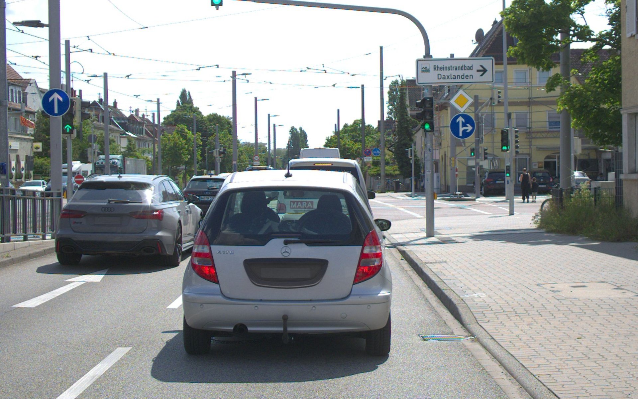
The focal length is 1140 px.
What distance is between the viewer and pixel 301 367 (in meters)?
9.09

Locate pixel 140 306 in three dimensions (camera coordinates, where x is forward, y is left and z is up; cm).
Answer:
(1318, 204, -127)

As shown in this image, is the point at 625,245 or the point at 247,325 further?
the point at 625,245

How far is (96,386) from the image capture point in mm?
8261

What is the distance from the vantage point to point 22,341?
408 inches

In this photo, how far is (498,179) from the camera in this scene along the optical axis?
72303mm

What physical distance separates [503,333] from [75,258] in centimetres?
900

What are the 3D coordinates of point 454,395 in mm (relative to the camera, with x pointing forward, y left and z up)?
(8096, -980, -1410)

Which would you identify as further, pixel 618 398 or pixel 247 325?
pixel 247 325

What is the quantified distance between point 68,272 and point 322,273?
8955 millimetres

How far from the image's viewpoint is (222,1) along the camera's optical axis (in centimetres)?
2591

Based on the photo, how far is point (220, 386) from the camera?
328 inches

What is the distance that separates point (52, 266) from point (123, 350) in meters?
8.48

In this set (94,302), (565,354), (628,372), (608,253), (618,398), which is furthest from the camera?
(608,253)

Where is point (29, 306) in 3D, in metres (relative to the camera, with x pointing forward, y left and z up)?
(13.02, 3.29, -1.26)

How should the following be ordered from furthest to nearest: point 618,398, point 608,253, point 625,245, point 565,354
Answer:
point 625,245 → point 608,253 → point 565,354 → point 618,398

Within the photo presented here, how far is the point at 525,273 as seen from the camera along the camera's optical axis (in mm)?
16032

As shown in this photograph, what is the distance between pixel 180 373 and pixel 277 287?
3.26 ft

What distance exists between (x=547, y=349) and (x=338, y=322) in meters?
2.19

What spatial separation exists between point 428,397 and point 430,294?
672 cm

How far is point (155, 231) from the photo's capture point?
17251 millimetres

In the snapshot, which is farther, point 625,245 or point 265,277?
point 625,245

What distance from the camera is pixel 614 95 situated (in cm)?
2752
